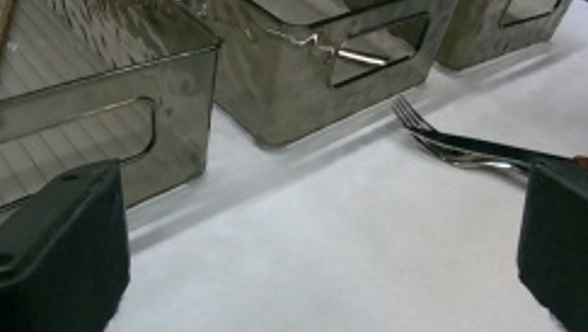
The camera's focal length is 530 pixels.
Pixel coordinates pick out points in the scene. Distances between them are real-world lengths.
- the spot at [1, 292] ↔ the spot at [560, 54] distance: 0.475 m
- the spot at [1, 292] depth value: 0.062 m
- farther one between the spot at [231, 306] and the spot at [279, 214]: the spot at [279, 214]
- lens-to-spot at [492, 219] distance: 0.278 m
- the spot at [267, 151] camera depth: 0.287 m
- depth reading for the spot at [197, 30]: 0.227 m
